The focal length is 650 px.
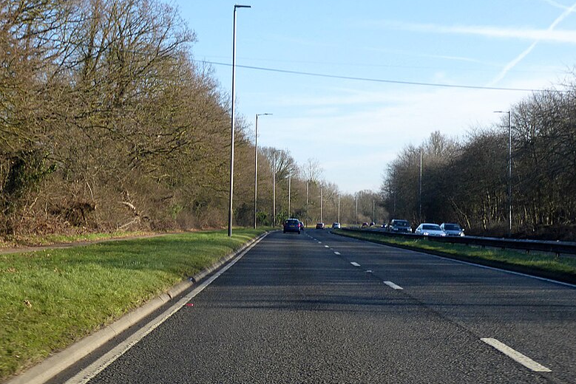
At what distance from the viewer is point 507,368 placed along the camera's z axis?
6.92 meters

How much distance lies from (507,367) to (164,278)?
9.06 metres

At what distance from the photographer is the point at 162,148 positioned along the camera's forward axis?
1539 inches

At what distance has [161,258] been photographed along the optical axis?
63.4 ft

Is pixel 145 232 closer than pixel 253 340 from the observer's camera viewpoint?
No

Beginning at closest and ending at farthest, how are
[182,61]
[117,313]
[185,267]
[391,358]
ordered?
[391,358] → [117,313] → [185,267] → [182,61]

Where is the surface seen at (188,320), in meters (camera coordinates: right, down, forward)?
(-1.53, 1.98, 10.01)

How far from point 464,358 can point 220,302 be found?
572 centimetres

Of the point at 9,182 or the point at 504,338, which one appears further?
the point at 9,182

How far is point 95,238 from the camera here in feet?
110

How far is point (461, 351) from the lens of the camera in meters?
7.79

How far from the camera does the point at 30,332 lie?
7.69 meters

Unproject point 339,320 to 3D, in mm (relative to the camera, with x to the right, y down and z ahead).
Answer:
(789, 1996, 10075)

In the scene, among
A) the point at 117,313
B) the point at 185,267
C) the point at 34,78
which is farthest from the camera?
the point at 34,78

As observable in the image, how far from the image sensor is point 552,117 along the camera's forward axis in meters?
32.2

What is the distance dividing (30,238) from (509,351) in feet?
75.1

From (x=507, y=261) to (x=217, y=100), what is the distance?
3679 centimetres

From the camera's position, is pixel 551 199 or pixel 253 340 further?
pixel 551 199

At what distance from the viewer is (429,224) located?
48.8 metres

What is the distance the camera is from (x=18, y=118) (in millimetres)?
20534

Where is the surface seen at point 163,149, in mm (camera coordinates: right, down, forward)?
(-7467, -2556, 39186)

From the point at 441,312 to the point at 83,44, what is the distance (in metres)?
24.2

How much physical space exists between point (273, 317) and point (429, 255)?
65.5ft
